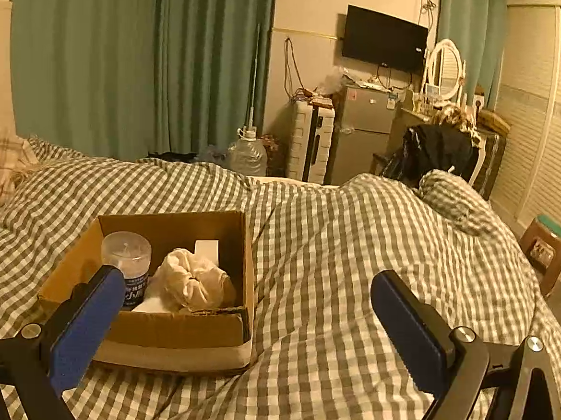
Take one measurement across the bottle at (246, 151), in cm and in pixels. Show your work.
Real size ≈ 25.4 cm
Edges: (227, 151), (266, 151)
Size in pixels = 266 − 227 = 39 px
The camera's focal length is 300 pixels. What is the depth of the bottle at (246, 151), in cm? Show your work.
Depth = focal length × real size ÷ size in pixels = 300 × 25.4 ÷ 39 = 195.4 cm
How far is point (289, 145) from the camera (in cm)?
216.3
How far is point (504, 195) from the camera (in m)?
1.88
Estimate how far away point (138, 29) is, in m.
1.80
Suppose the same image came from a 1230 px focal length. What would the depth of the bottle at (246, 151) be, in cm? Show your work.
Depth = focal length × real size ÷ size in pixels = 1230 × 25.4 ÷ 39 = 801.1 cm
